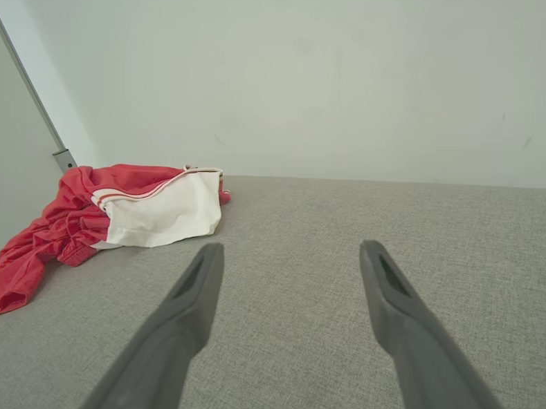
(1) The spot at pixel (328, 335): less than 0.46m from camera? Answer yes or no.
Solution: Yes.
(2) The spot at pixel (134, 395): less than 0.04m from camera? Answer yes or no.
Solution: No.
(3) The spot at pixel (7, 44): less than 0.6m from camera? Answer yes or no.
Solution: No.
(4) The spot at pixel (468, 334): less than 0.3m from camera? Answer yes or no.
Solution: Yes.
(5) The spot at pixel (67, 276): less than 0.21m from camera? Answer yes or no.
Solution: No.
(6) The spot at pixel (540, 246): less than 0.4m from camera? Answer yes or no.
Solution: Yes.
